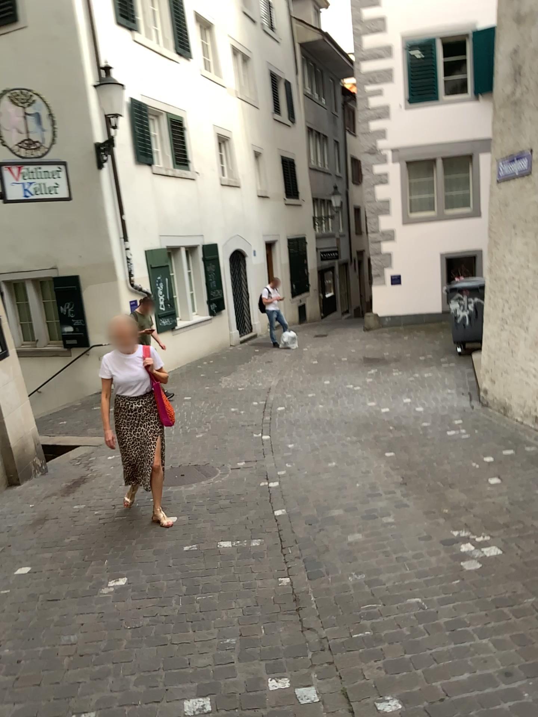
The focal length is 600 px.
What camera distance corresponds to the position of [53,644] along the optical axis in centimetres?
290

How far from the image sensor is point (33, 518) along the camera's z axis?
15.9 ft

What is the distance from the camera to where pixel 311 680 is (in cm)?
247

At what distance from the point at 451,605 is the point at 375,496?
1715 mm

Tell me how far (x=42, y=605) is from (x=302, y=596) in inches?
57.2

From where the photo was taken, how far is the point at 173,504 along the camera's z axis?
16.0 feet

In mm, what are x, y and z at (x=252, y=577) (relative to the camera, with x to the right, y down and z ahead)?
(-104, 1286, 3488)

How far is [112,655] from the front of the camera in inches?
109

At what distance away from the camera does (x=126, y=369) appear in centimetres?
448

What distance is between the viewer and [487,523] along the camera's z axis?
150 inches

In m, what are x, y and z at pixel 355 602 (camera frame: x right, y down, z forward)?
(0.44, 1.26, 3.06)

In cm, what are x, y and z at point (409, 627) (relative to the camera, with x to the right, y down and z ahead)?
(64, 125, 276)

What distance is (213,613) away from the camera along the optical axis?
3.08 m

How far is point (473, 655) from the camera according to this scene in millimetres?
2488
